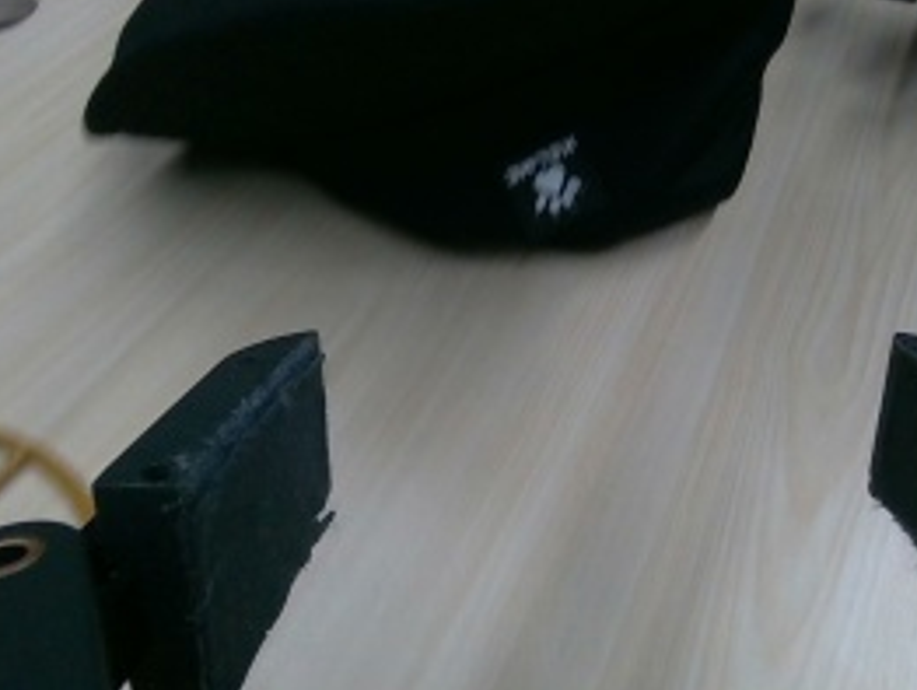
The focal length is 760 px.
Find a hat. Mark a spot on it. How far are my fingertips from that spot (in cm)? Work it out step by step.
Where the fingertips would meet: at (600, 380), depth: about 11.4 cm
Hat: at (495, 50), depth: about 25.6 cm
Ahead = object depth - fingertip depth = 25.6 - 11.4 = 14.2 cm
Right of the fingertips: about -2.3 cm
Down from the fingertips: about -10.2 cm
Distance = sqrt(ahead^2 + right^2 + down^2) = sqrt(14.2^2 + (-2.3)^2 + (-10.2)^2) = 17.6 cm
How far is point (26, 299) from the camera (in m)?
0.271
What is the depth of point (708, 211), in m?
0.302
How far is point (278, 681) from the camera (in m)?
0.193
